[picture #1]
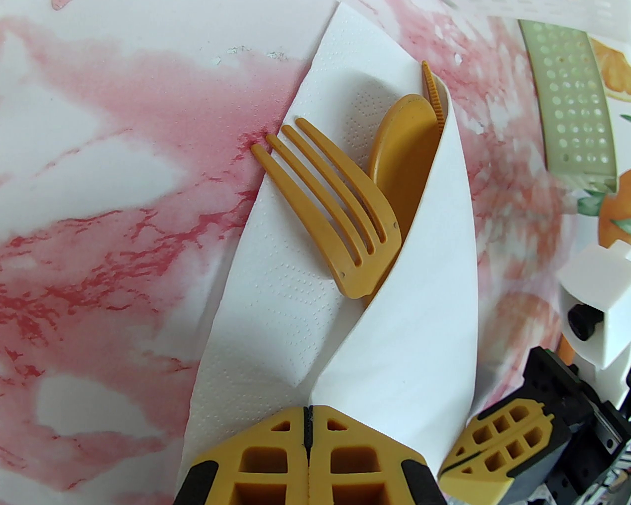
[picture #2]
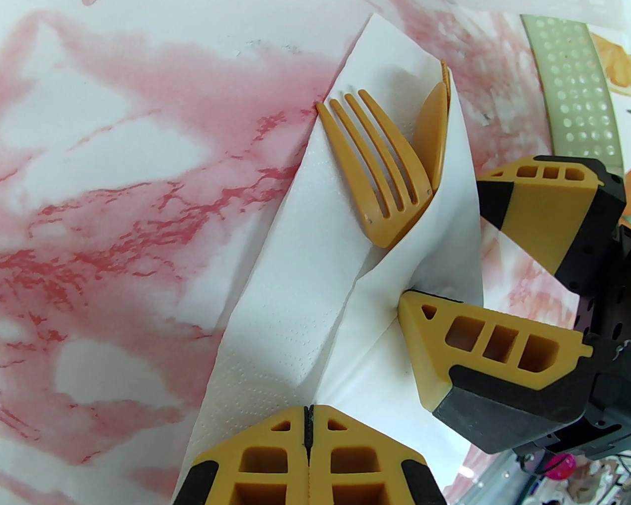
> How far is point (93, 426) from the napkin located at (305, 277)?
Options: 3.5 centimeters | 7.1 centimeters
7.1 centimeters
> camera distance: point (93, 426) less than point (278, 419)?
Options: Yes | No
Yes
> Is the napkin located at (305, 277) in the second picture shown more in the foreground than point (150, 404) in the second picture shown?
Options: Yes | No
No
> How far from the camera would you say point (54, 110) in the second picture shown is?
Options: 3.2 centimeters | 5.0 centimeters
5.0 centimeters
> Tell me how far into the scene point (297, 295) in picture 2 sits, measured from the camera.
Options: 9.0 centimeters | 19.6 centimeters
9.0 centimeters
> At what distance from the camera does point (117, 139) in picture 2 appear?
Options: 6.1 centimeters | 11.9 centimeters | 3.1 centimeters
6.1 centimeters
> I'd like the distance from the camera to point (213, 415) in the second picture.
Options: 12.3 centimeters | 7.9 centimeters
7.9 centimeters
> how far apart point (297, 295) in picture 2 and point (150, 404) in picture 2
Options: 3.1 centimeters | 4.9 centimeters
4.9 centimeters
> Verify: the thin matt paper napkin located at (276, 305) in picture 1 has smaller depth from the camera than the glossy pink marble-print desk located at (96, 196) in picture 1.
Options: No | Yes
No
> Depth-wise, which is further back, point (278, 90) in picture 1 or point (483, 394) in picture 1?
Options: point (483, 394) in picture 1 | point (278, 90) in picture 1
point (483, 394) in picture 1
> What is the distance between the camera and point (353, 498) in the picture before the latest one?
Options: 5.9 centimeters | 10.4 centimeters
5.9 centimeters
